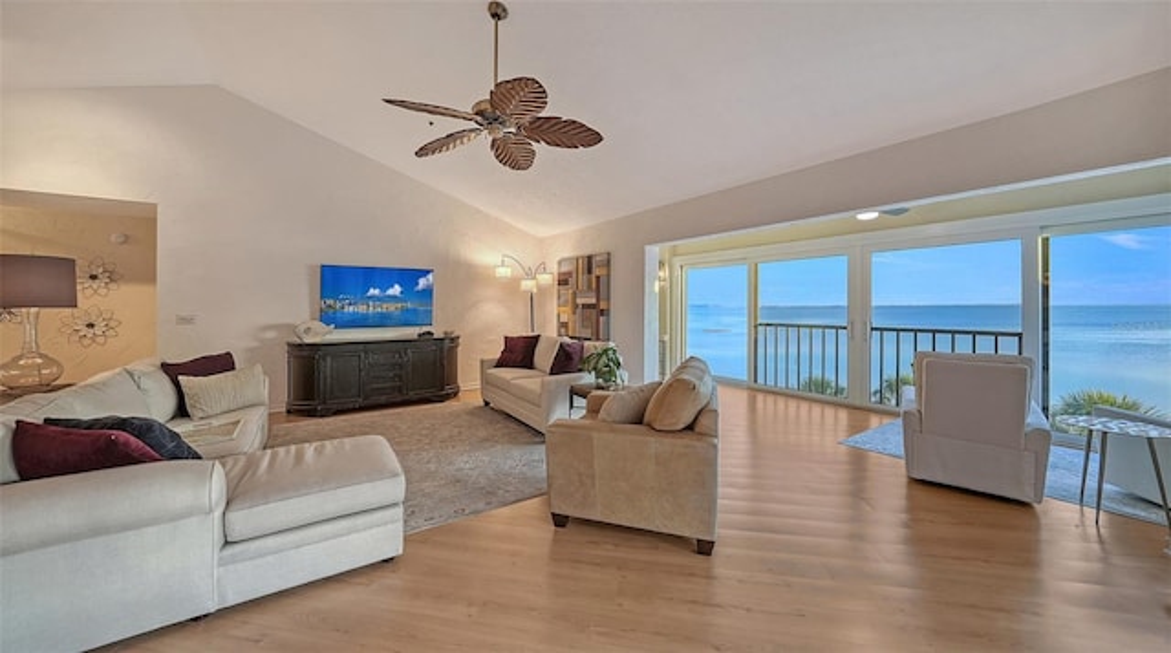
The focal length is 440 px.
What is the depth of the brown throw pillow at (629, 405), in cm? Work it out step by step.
Edges: (597, 417), (661, 382)
Actual size ~ 41.4 cm
Size in the image = sqrt((661 - 597)**2 + (417 - 382)**2) = 73 px
Depth = focal length * actual size / size in the image = 440 * 41.4 / 73 = 249.5 cm
